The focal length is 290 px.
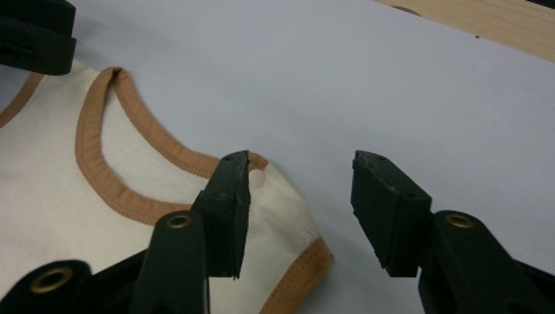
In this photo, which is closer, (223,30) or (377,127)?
(377,127)

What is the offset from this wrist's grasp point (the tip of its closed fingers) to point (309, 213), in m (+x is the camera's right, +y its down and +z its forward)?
(0.007, 0.022, 0.027)

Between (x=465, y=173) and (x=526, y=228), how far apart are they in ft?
0.116

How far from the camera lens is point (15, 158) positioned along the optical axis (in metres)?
0.162

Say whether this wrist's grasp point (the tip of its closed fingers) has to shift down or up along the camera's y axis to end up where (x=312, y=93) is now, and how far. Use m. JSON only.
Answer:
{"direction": "up", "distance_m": 0.045}

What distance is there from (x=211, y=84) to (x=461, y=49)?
6.48 inches

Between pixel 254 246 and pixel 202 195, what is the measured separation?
0.069 m

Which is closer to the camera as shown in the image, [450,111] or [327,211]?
[327,211]

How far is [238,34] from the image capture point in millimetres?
201

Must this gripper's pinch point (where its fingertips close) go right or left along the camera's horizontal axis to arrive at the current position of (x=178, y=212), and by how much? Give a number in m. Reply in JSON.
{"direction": "left", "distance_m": 0.033}

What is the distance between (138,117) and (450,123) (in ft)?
0.600

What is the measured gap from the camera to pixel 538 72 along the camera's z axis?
6.84 inches

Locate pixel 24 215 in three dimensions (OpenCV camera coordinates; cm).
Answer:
(-13.1, 3.0, 14.6)

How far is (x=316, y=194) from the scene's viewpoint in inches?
5.75

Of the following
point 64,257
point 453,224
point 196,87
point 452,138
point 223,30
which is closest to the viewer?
point 453,224

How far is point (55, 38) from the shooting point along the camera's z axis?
157 millimetres

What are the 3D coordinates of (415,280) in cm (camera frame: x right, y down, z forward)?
(6.2, 5.5, 12.6)

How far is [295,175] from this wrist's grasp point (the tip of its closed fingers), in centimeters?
3.9

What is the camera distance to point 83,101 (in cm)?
17.9

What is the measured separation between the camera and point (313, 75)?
181 millimetres

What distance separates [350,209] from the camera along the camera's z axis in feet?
0.466

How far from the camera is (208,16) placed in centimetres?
21.1

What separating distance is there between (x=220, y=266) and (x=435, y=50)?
0.626 ft

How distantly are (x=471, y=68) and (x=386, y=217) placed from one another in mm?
158

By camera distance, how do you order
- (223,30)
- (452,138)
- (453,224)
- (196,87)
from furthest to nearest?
(223,30) → (196,87) → (452,138) → (453,224)

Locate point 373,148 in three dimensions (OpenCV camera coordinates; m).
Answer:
(0.053, -0.004, 0.157)
